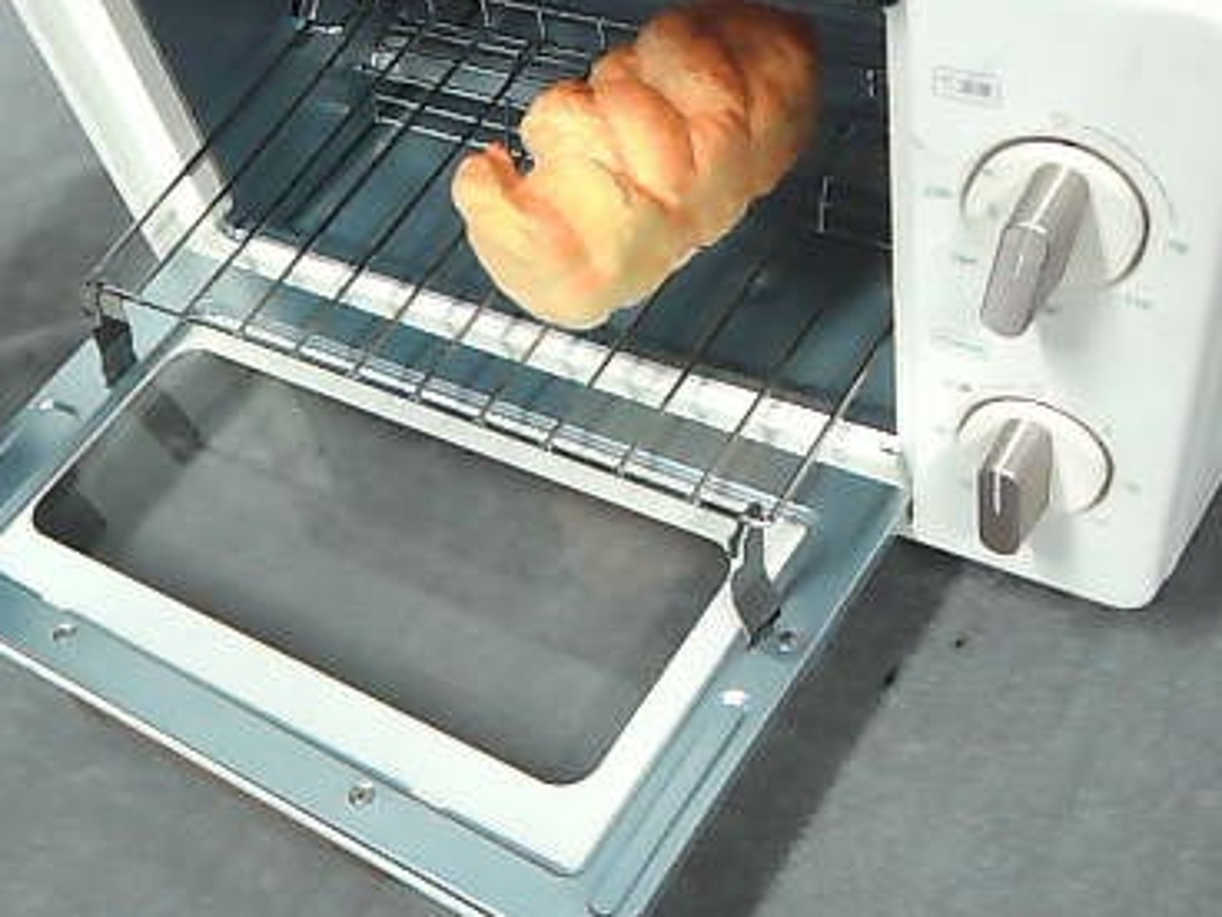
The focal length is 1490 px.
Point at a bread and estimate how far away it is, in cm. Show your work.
Pixel: (659, 147)
Edge pixels: (493, 275), (807, 24)
Size in the image = √((807 - 493)² + (275 - 24)²) = 402 px
Actual size ≈ 10.9 cm
Distance = focal length · actual size / size in the image = 1490 · 10.9 / 402 = 40.4 cm
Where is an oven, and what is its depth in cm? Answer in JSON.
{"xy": [473, 579], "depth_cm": 49.2}
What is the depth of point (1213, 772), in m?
0.39
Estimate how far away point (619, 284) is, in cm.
40.5
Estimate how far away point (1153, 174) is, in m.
0.28
